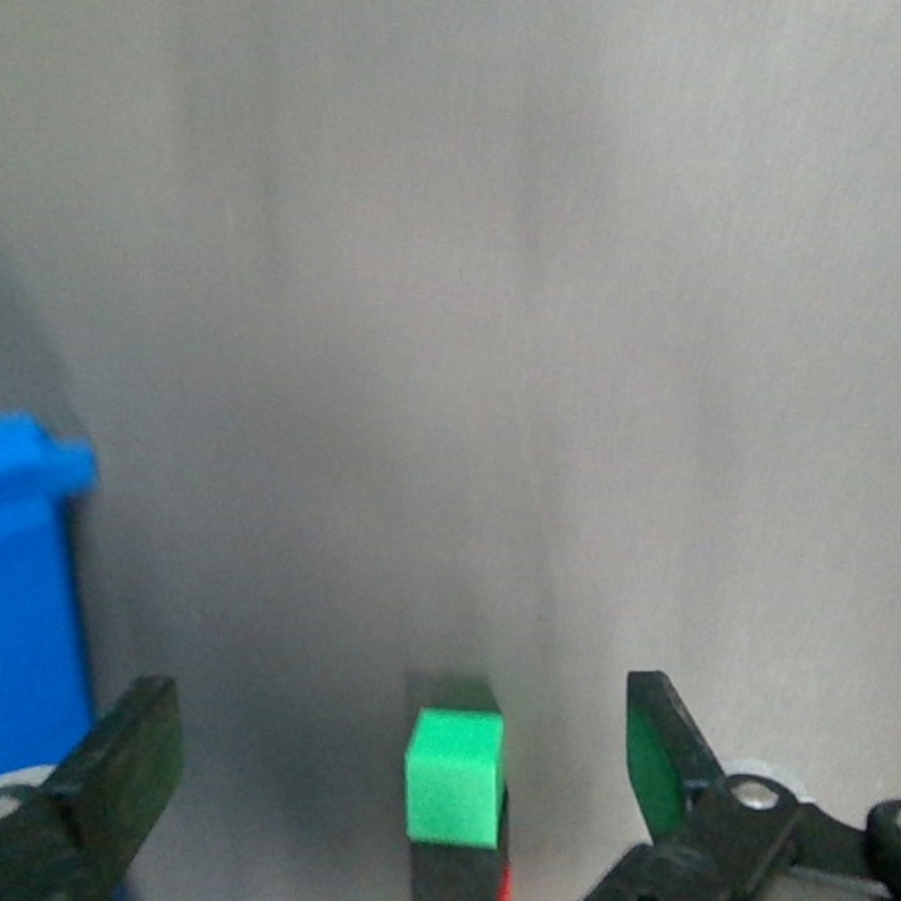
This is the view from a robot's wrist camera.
**Question:** Camera distance of the green cube seen at <454, 775>, in inches?
**Answer:** 10.9 in

**Question:** Alignment to the green cube seen at <454, 775>, two components please: lateral and vertical. Measure in inches.
**Answer:** 0.4 in right; 2.8 in down

